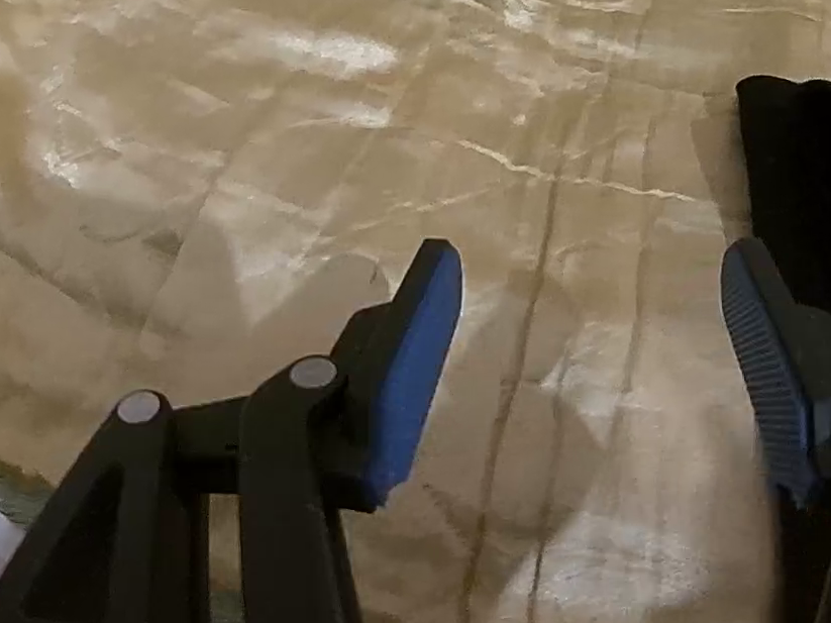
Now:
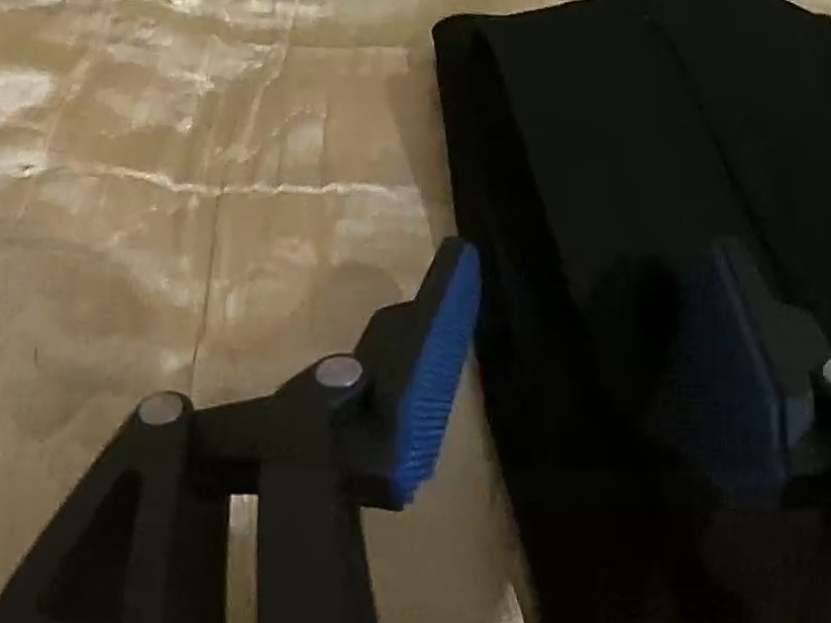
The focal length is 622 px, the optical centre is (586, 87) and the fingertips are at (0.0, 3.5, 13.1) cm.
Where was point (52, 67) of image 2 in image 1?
[394, 43]
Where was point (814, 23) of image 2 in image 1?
out of view
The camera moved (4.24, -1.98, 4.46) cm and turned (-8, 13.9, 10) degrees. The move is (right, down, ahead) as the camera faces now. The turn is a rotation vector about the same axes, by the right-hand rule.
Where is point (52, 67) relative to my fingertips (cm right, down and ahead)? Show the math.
Match in image 1: (394, 43)
Lens distortion: too large to triangulate
Depth: about 13.2 cm
Right of the camera: about -15.7 cm
Down from the camera: about -0.6 cm
From the fingertips = (right, down, depth) - fingertips = (-15.7, -0.6, 13.2) - (0.0, 3.5, 13.1) = (-15.7, -4.1, 0.1) cm
Would the fingertips close on that exact spot? no
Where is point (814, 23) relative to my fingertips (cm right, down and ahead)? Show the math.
Match in image 1: out of view, so can't triangulate
Depth: about 21.6 cm
Right of the camera: about 8.3 cm
Down from the camera: about -2.3 cm
From the fingertips = (right, down, depth) - fingertips = (8.3, -2.3, 21.6) - (0.0, 3.5, 13.1) = (8.3, -5.8, 8.5) cm
Would the fingertips close on that exact spot? no
